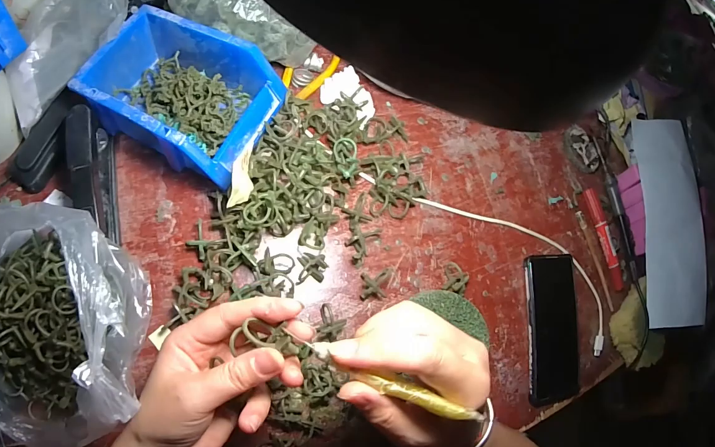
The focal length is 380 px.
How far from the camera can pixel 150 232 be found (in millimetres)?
315

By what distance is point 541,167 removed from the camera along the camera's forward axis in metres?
0.46

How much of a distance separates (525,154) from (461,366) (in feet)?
1.15

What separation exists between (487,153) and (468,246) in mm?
122

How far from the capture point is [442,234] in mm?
388

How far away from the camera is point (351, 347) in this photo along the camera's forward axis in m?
0.18

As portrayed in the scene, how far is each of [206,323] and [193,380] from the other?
3.8 centimetres

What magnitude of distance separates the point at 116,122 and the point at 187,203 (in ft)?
0.38

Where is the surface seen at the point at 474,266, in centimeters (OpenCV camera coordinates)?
(12.2, 4.6, 38.5)

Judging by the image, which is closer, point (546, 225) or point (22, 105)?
point (22, 105)

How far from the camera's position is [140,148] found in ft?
1.10

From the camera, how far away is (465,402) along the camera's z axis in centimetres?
18.8

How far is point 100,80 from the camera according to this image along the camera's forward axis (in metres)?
0.29

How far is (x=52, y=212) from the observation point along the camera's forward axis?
196mm

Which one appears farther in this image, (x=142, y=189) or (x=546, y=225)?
(x=546, y=225)

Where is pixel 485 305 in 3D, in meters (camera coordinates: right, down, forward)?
(0.133, 0.085, 0.376)

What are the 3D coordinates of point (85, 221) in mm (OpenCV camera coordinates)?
(-172, 1, 201)

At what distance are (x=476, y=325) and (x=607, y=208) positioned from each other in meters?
0.29

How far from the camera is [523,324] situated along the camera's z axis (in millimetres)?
381

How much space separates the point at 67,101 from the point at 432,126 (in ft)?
1.32
